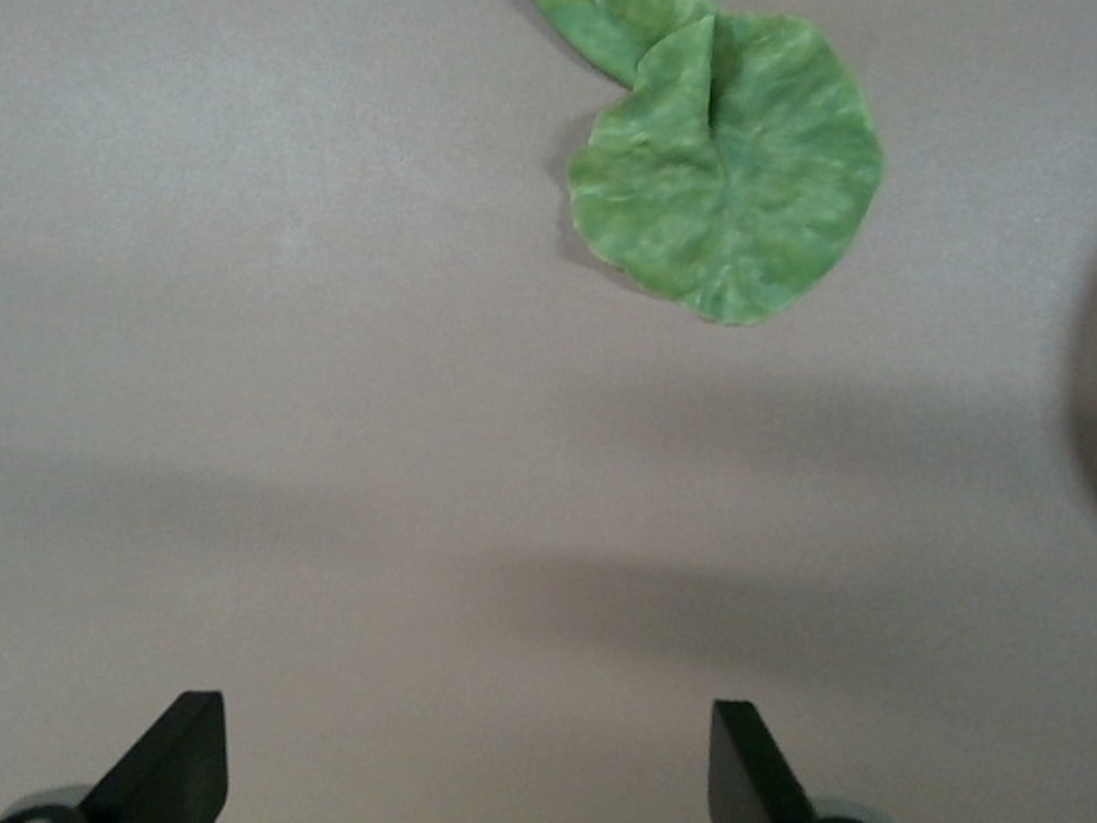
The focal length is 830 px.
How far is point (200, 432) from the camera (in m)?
0.338
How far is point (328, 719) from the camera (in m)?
0.358
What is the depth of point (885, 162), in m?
0.305
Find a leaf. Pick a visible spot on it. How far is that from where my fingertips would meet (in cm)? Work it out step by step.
Where the fingertips would meet: pixel (469, 739), depth ≈ 16.4 cm
Leaf: pixel (723, 183), depth ≈ 30.2 cm
Forward = object depth - fingertip depth = 30.2 - 16.4 = 13.8 cm
Right of the fingertips ≈ 8.5 cm
Down from the fingertips ≈ -15.2 cm
Straight-line distance = sqrt(forward^2 + right^2 + down^2) = sqrt(13.8^2 + 8.5^2 + (-15.2)^2) = 22.2 cm
